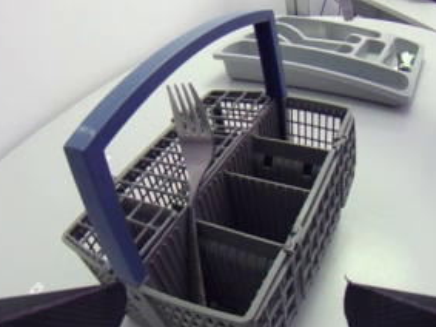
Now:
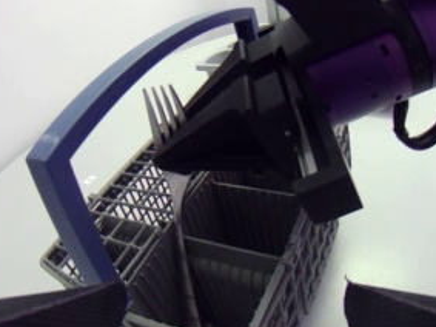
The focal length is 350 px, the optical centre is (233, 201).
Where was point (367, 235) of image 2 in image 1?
[366, 228]
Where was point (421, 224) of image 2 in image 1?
[418, 221]
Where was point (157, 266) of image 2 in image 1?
[172, 245]
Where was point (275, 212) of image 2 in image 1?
[280, 202]
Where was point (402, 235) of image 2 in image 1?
[400, 230]
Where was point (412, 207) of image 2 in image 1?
[411, 205]
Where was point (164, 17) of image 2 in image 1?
[181, 5]
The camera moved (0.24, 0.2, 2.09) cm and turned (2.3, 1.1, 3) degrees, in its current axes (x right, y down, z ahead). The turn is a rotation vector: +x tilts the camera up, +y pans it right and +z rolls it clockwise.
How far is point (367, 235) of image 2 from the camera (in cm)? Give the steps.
Match in image 1: (366, 228)
Lens distortion: too large to triangulate
Depth by eye ≈ 32.1 cm
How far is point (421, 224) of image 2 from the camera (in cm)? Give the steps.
Match in image 1: (418, 221)
Lens distortion: too large to triangulate
Depth by eye ≈ 31.6 cm
